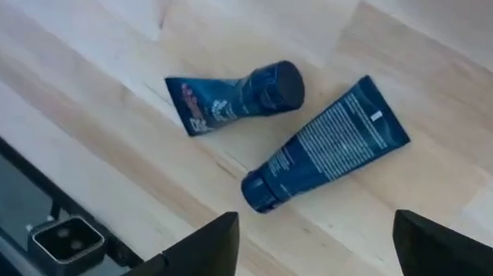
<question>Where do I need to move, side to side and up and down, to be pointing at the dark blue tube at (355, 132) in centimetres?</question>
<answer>2.6 to the right / 1.1 up</answer>
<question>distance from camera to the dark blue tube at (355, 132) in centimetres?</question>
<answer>19.1</answer>
